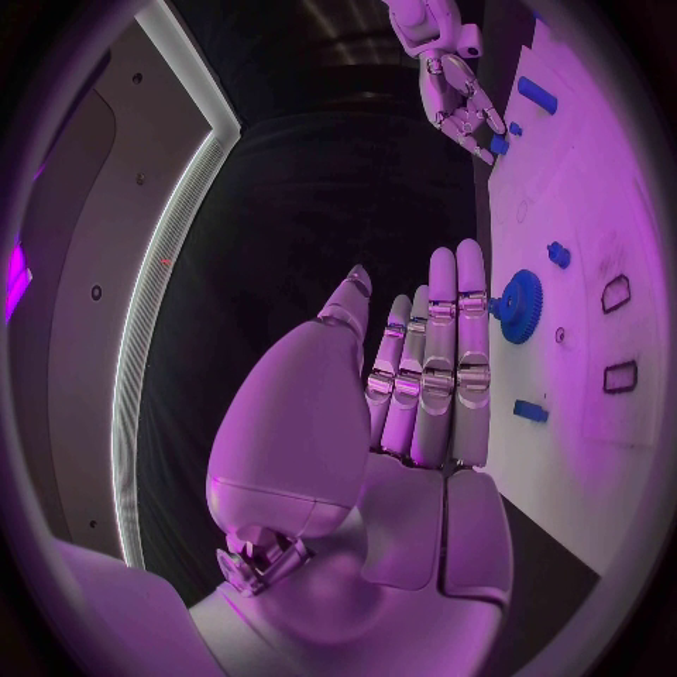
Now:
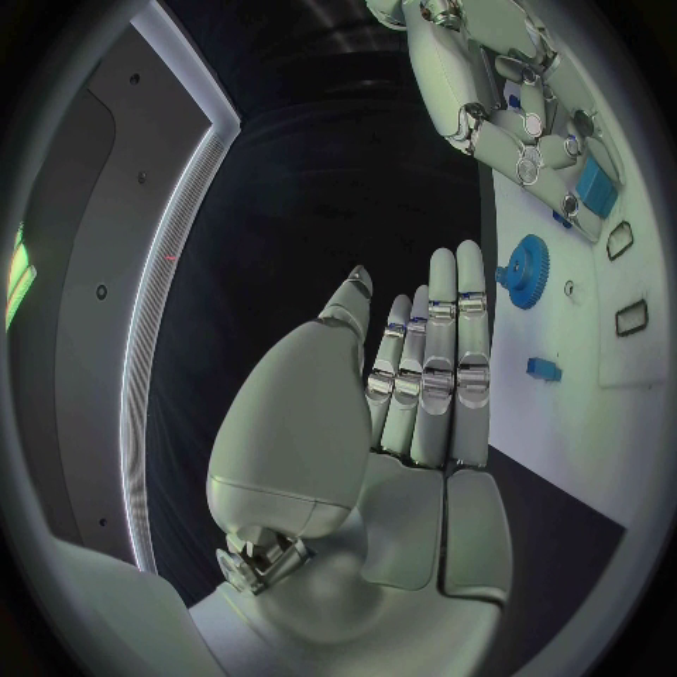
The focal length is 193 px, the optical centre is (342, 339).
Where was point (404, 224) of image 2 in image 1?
[399, 241]
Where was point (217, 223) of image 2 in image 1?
[214, 229]
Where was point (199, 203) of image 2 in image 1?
[197, 207]
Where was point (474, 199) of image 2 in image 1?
[471, 216]
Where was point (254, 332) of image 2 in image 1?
[247, 342]
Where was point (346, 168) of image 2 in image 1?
[343, 181]
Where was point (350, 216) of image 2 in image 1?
[346, 230]
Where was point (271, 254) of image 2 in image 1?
[266, 264]
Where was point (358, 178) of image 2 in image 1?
[356, 191]
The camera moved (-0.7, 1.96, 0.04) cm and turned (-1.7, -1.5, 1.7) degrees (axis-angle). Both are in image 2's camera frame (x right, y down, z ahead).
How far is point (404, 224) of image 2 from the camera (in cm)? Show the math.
Same point in image 1: (399, 241)
Lens distortion: too large to triangulate
Depth ≈ 54.0 cm
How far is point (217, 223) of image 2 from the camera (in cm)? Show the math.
Same point in image 1: (214, 229)
Lens distortion: too large to triangulate
Depth ≈ 78.7 cm
